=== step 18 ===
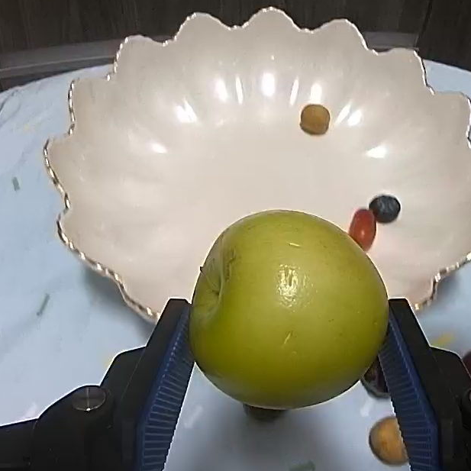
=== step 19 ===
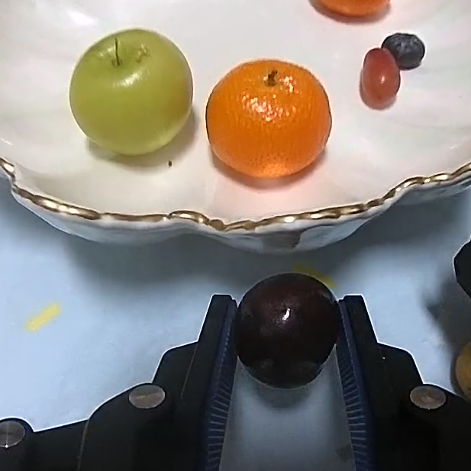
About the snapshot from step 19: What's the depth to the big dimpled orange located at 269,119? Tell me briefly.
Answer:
Roughly 0.160 meters from the viewpoint.
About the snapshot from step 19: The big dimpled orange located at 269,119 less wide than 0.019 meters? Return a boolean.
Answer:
false
